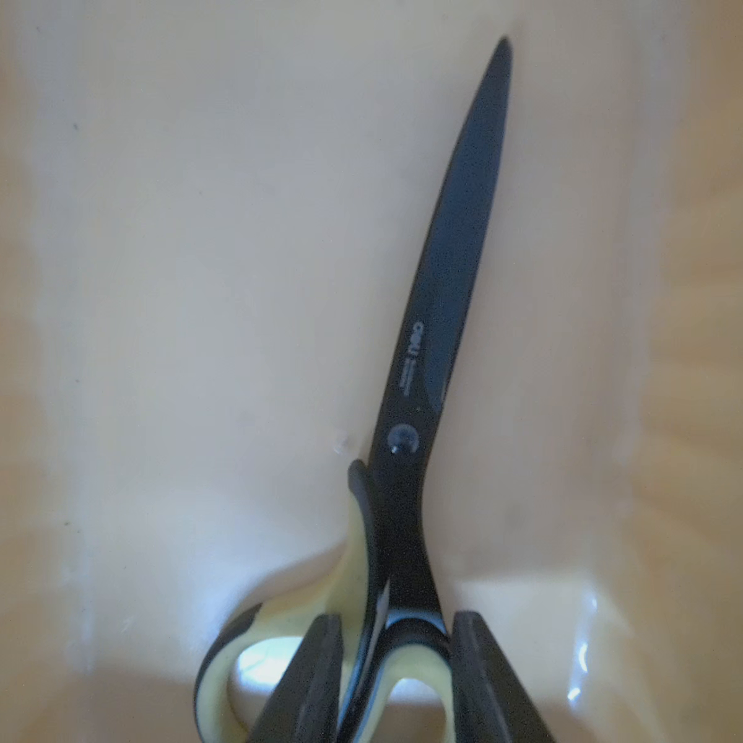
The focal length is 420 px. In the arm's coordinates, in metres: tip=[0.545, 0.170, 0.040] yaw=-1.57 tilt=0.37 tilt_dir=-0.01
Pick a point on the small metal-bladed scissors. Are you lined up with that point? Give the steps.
Small metal-bladed scissors: pixel (378, 646)
Going straight down, the gripper lands at: (400, 617)
Offset right in the picture ≈ -0.005 m
Offset up in the picture ≈ -0.006 m
Picture right, in the arm's axes = (cos(yaw), sin(yaw)) = (cos(-1.57), sin(-1.57)) = (0.001, -1.000)
Picture up, in the arm's axes = (-sin(yaw), cos(yaw)) = (1.000, 0.001)
Move = offset right · picture right + offset up · picture up = -0.005 · (0.001, -1.000) + (-0.006) · (1.000, 0.001) = (-0.006, 0.005) m
Goal = tip + move = (0.545, 0.170) + (-0.006, 0.005) = (0.539, 0.175) m
Length of the move = √((-0.006)² + 0.005²) = 0.008 m
Lined up (within 0.02 m)? 0.008 < 0.02, so yes
